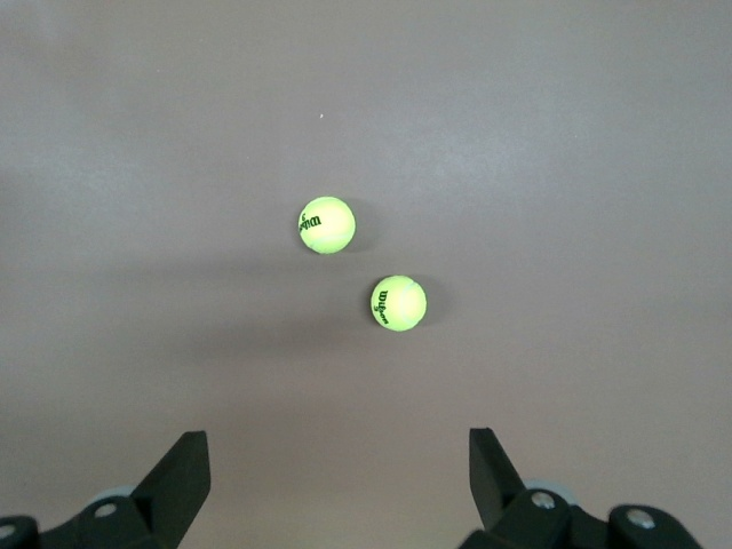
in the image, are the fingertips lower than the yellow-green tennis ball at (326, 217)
Yes.
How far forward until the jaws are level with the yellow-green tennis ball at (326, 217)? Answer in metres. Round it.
Close to 0.36 metres.
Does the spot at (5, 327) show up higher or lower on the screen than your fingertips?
In the image, the spot at (5, 327) appears higher than the fingertips.
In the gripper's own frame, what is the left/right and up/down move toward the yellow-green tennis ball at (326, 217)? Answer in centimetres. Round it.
To center the yellow-green tennis ball at (326, 217) on the tool axis, the gripper moves 3 centimetres to the left and 9 centimetres up.
